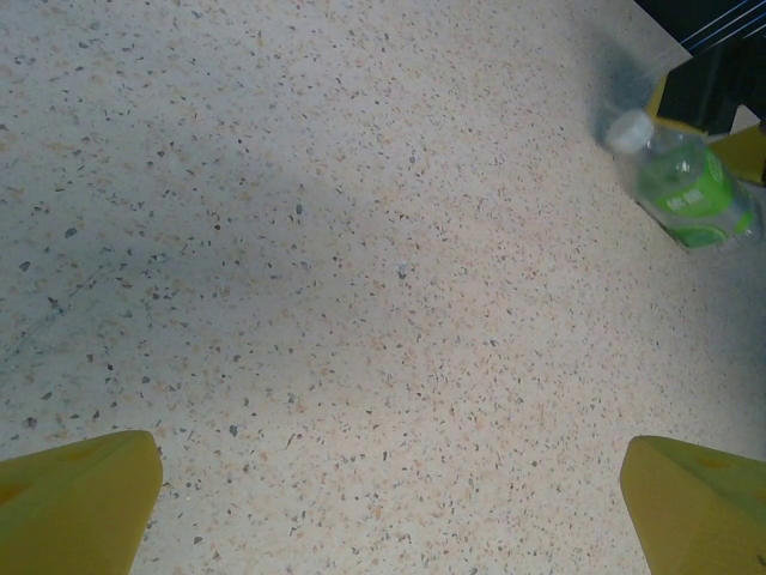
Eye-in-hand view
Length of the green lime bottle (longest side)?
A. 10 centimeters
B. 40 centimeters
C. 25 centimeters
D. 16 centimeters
D
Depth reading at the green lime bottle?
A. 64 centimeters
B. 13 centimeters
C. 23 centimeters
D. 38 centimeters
D
